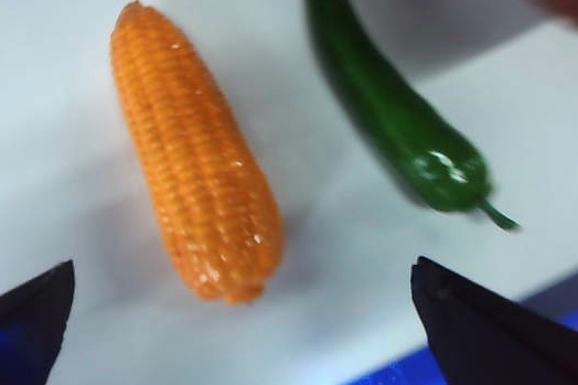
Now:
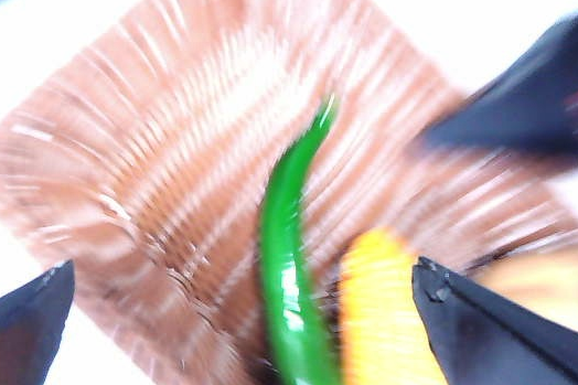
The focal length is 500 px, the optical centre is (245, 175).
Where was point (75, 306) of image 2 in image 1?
on the gripper
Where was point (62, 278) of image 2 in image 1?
on the gripper
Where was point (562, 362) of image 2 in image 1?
on the gripper
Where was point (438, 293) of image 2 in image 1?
on the gripper
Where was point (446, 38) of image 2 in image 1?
out of view
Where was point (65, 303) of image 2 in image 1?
on the gripper
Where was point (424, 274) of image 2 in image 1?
on the gripper
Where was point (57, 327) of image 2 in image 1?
on the gripper
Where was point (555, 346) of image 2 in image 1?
on the gripper
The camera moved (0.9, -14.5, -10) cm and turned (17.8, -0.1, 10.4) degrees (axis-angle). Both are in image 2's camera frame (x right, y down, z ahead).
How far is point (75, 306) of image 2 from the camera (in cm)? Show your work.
Match in image 1: it moves with the camera, so can't triangulate
Estimated depth ≈ 10.2 cm
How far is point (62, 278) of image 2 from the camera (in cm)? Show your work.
Match in image 1: it moves with the camera, so can't triangulate
Estimated depth ≈ 10.9 cm
